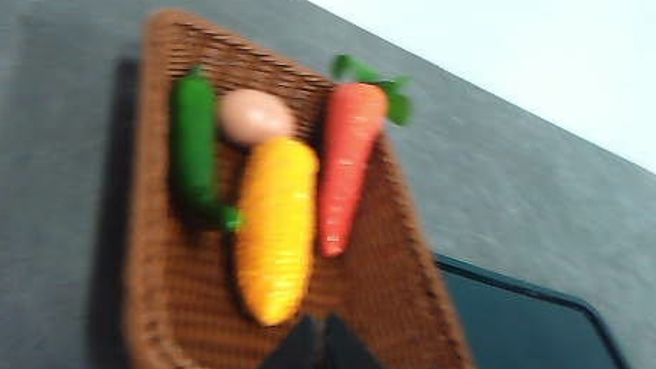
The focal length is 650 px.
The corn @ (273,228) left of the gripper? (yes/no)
Yes.
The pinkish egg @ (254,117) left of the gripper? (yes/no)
Yes.
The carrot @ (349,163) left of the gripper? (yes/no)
No.
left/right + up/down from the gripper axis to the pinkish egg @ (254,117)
Shift 4.7 centimeters left and 4.9 centimeters down.
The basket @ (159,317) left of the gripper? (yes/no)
Yes.
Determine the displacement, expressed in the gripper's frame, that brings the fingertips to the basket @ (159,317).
It's 6.6 centimeters left, 7.6 centimeters down and 12.3 centimeters forward in the gripper's frame.
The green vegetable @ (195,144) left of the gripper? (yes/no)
Yes.
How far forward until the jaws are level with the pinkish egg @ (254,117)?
Looks like 32.9 centimeters.
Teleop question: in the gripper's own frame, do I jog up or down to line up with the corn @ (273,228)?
In the gripper's frame, pointing straight at the corn @ (273,228) requires the gripper to move down.
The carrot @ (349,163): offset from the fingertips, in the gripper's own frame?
The fingertips will meet the carrot @ (349,163) after a gripper-frame move of 1.9 centimeters right, 8.3 centimeters down and 33.0 centimeters forward.
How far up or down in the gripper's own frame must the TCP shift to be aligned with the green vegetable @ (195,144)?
Move 5.3 centimeters down.
